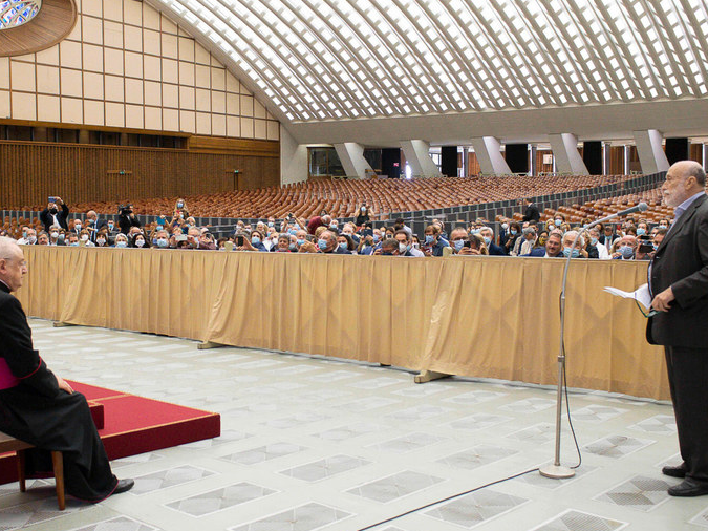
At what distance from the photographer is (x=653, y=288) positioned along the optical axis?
176 inches

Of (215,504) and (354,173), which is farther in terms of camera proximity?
(354,173)

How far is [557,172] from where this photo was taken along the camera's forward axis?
35544 mm

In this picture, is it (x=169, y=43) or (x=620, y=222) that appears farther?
(x=169, y=43)

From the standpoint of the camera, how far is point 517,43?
96.0 feet

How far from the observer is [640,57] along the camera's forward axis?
97.0 feet

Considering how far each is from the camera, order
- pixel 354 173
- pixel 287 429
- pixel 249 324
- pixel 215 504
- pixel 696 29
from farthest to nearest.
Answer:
pixel 354 173 > pixel 696 29 > pixel 249 324 > pixel 287 429 > pixel 215 504

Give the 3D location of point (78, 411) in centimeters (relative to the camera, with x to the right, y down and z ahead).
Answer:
(-145, 77, 404)

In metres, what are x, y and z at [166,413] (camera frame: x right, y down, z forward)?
(-1.33, 1.05, 5.51)

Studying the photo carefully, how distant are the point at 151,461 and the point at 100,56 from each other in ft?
102

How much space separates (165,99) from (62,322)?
2600 centimetres

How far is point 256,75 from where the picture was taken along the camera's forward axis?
3767 cm

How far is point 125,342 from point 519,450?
20.1 feet

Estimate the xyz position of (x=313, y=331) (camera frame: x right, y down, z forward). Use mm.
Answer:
(-455, 722, 8653)

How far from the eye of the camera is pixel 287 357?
28.9 feet

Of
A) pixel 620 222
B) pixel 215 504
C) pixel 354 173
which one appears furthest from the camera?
pixel 354 173

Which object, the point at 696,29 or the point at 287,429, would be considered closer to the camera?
the point at 287,429

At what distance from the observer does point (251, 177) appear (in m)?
40.7

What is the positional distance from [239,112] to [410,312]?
109 ft

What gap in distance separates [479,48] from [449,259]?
2457cm

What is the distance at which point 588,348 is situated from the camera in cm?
686

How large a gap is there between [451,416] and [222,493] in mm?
2353

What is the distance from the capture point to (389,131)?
1544 inches
